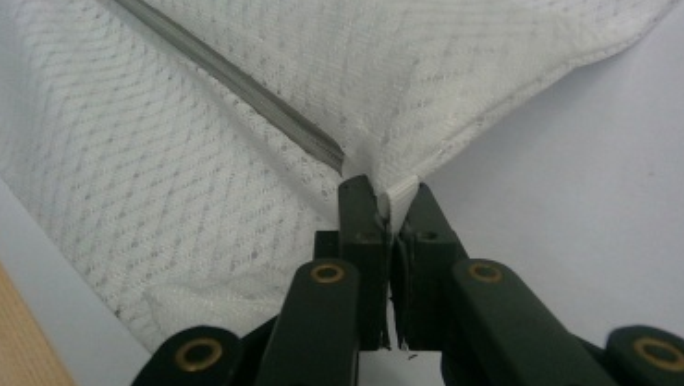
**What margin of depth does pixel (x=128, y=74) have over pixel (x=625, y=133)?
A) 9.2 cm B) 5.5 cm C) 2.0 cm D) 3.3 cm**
D

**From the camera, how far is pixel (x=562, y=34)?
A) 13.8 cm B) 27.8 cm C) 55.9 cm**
A

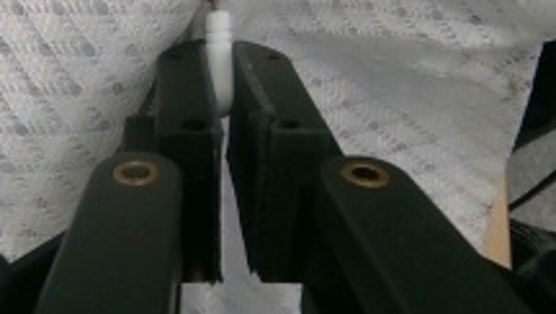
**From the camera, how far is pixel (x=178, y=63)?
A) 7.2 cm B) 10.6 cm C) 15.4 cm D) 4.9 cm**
B

